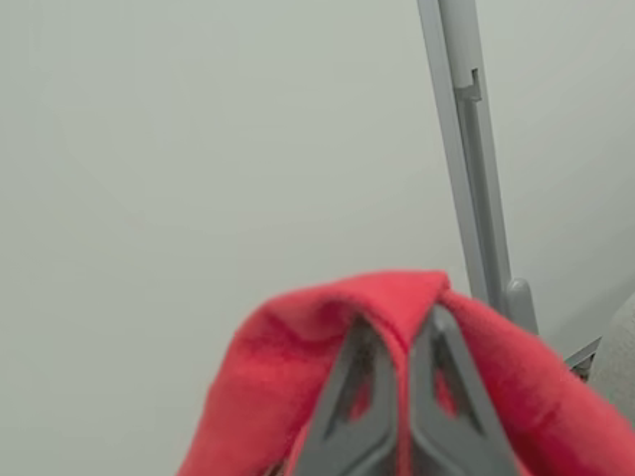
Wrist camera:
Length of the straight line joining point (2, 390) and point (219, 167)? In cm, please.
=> 23.5cm
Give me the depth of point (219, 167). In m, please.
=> 0.604m
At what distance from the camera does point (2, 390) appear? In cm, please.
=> 54.7cm
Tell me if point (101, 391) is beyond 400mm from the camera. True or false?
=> true
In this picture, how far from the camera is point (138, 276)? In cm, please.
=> 58.5cm
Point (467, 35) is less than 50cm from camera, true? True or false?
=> false
